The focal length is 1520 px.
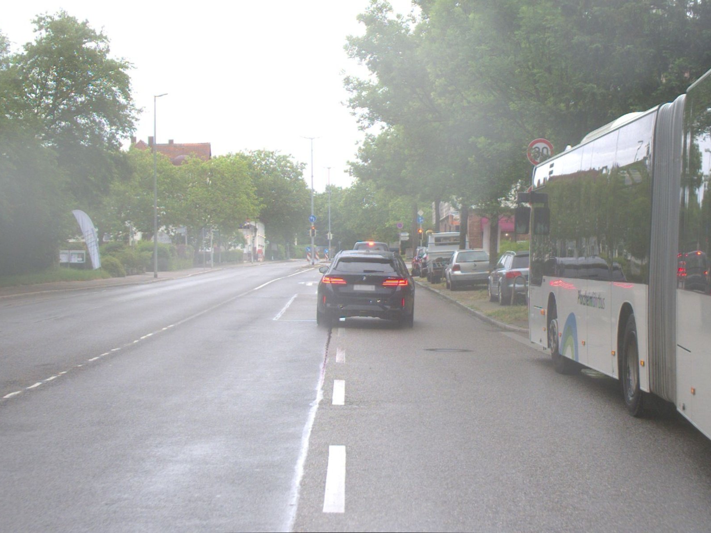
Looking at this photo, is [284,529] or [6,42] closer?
[284,529]

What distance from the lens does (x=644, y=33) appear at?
96.5 feet

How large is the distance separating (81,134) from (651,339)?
5953 centimetres

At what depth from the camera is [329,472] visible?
991cm

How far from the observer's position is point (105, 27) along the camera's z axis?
71.4 metres

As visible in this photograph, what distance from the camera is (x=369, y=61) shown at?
46525 mm

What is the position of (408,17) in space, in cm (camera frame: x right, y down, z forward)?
(161, -750, 4618)

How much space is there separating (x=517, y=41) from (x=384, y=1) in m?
11.0

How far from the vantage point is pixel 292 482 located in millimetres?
9528

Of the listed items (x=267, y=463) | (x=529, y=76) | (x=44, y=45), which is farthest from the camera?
(x=44, y=45)

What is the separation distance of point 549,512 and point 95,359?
11.8 metres

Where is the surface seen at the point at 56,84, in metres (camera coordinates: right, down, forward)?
(-13.71, -8.29, 69.68)

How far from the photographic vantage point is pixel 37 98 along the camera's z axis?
65.9 m

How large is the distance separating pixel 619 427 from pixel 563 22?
53.7ft

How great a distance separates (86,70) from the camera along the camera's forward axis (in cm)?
7167

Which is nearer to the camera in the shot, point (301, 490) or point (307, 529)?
point (307, 529)

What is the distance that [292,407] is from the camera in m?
14.1

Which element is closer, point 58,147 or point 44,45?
point 58,147

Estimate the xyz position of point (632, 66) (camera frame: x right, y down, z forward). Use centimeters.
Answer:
(520, -372, 2862)

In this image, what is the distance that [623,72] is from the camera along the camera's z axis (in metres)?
29.1

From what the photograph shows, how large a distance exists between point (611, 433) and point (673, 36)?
17.7m

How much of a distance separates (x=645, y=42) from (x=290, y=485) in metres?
21.7

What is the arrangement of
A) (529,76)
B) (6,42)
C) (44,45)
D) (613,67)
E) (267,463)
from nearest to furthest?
(267,463)
(613,67)
(529,76)
(6,42)
(44,45)
